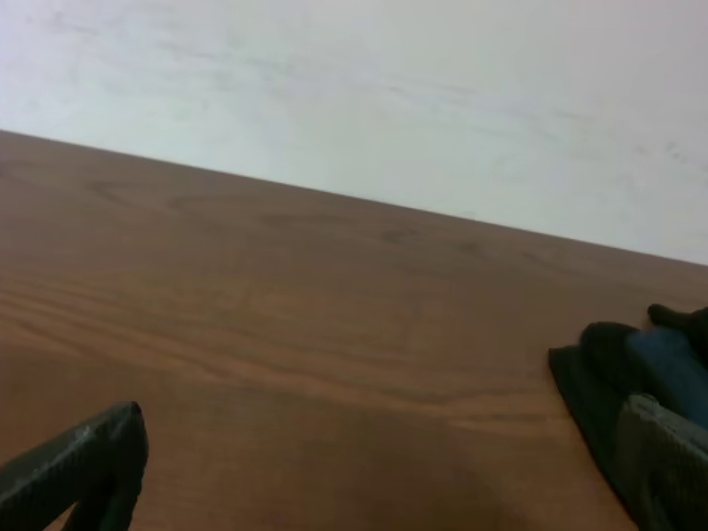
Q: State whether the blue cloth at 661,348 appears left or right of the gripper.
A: Measured against the claw, the blue cloth at 661,348 lies right.
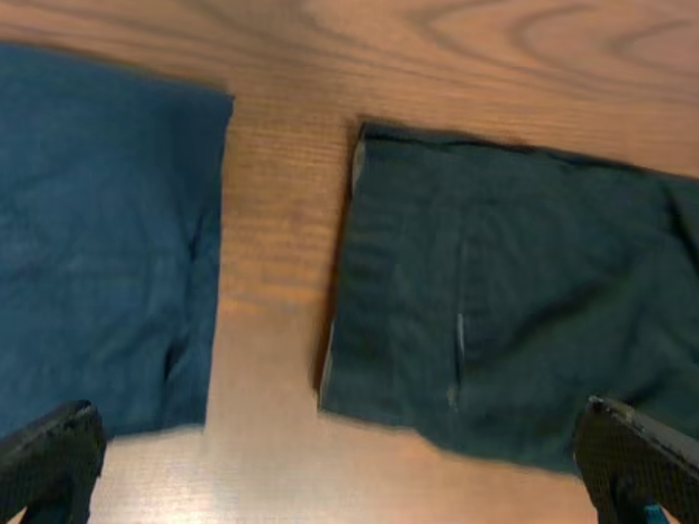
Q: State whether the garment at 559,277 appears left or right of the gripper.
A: Measured against the claw, the garment at 559,277 lies right.
